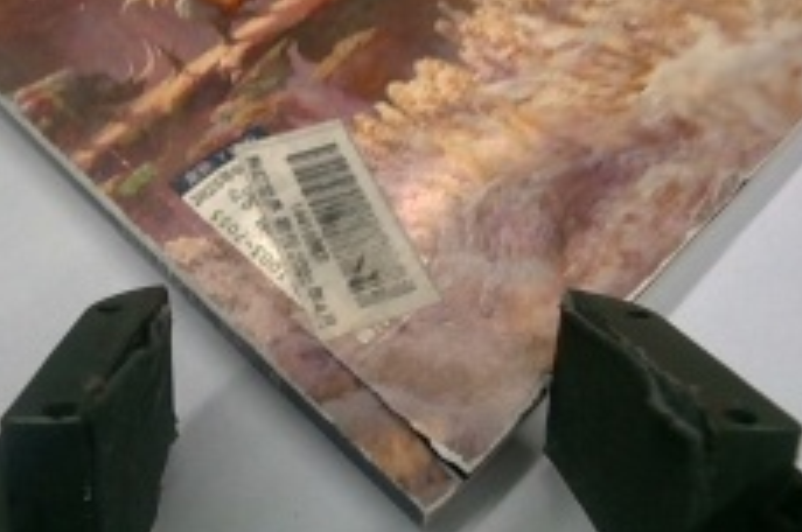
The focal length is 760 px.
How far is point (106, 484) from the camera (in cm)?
7.0
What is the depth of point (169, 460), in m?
0.107
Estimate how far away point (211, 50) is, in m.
0.142
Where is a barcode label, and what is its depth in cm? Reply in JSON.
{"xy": [313, 215], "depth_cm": 12.3}
